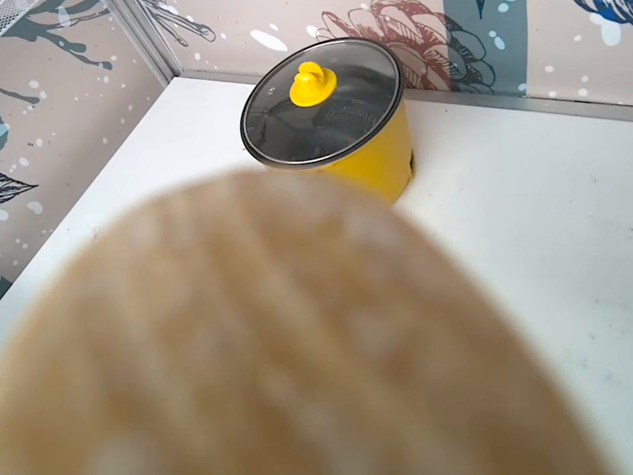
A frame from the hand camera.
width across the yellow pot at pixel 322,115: 17.4 cm
